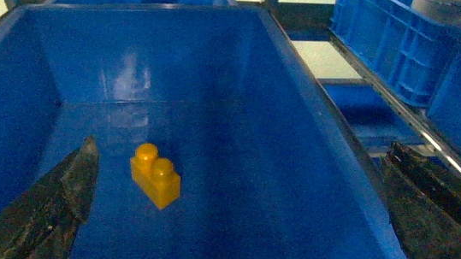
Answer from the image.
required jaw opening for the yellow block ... 0.077 m
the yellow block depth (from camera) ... 0.400 m
